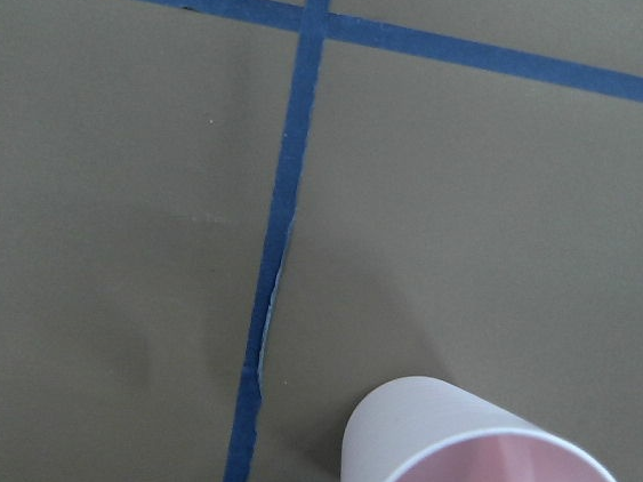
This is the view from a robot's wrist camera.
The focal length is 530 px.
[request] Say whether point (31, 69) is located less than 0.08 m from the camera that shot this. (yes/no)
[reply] No.
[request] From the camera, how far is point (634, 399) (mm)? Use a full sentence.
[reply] In this image, the depth of point (634, 399) is roughly 216 mm.
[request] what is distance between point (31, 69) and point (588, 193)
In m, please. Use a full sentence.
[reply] distance from point (31, 69) to point (588, 193) is roughly 0.22 m
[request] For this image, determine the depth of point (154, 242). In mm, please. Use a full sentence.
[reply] Measured from the camera, point (154, 242) is 202 mm away.
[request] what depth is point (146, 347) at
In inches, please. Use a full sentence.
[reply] Point (146, 347) sits 8 in from the camera.
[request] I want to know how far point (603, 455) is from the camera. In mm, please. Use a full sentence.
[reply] Relative to the camera, point (603, 455) sits at a depth of 215 mm.
